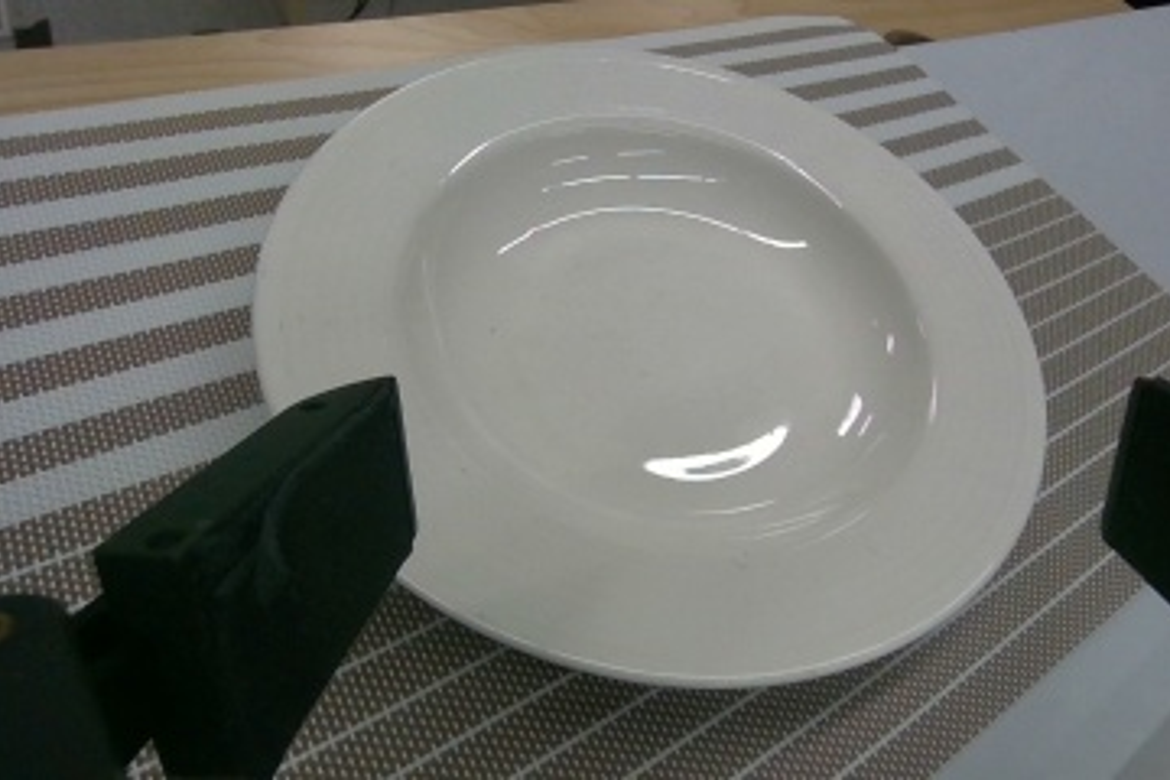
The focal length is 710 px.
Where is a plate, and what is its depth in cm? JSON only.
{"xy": [680, 307], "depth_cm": 22.8}
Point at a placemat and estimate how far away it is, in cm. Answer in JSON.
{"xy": [138, 186], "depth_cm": 21.5}
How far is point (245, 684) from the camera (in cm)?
5.8
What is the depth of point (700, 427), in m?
0.204
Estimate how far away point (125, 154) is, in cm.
22.1
